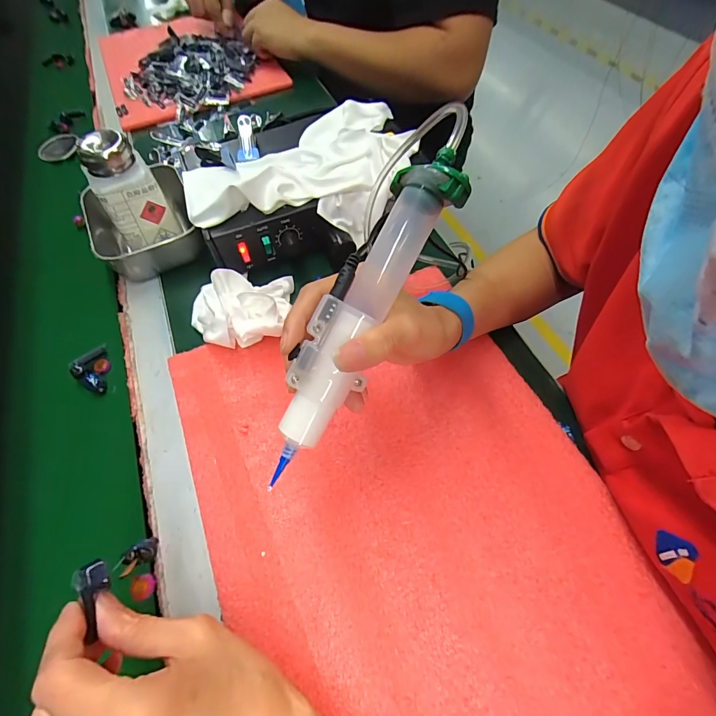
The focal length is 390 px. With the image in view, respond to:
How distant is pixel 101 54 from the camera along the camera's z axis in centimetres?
65.9

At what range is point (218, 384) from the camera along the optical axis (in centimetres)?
33.0

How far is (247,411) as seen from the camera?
1.039ft

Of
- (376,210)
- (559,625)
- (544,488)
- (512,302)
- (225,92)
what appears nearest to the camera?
(559,625)

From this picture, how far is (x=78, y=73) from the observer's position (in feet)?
2.255

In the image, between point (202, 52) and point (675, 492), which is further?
point (202, 52)

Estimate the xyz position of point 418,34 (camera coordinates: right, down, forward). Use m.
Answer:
(0.078, -0.415, 0.500)

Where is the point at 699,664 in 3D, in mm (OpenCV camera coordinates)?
(196, 177, 225)

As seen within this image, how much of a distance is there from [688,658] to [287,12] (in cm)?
77.8

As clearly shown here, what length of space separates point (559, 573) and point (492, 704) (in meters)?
0.083

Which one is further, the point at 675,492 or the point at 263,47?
the point at 263,47

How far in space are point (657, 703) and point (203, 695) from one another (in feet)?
0.794

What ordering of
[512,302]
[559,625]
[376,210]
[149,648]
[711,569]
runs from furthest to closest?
[376,210] > [512,302] > [559,625] > [711,569] > [149,648]

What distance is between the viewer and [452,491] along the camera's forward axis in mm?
278

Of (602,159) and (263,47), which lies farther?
(263,47)

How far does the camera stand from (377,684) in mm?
226

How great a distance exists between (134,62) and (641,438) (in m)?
0.830

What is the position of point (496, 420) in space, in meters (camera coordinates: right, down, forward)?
(0.108, 0.049, 0.305)

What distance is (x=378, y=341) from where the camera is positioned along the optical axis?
0.203 m

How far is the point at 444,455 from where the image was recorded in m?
0.292

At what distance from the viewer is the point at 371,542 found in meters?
0.263

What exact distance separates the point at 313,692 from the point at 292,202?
368 mm

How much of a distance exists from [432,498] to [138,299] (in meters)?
0.338
